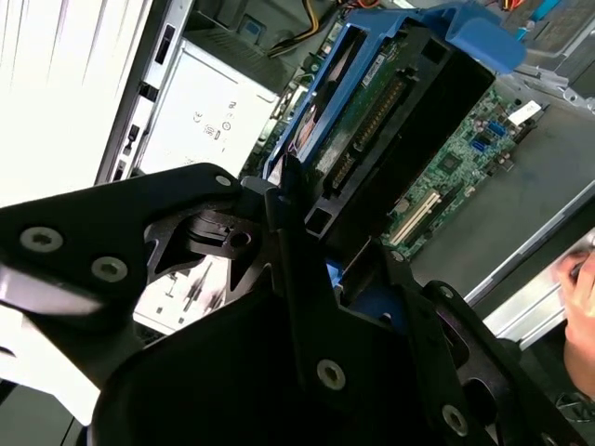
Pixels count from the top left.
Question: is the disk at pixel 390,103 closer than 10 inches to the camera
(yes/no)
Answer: Yes

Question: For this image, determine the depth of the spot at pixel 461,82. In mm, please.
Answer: About 108 millimetres

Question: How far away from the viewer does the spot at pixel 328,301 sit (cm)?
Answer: About 8.4 centimetres

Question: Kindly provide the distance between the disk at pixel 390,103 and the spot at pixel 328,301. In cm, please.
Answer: About 6.7 centimetres

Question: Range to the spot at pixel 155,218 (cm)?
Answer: About 8.6 centimetres

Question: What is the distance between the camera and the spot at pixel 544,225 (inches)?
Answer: About 11.6 inches

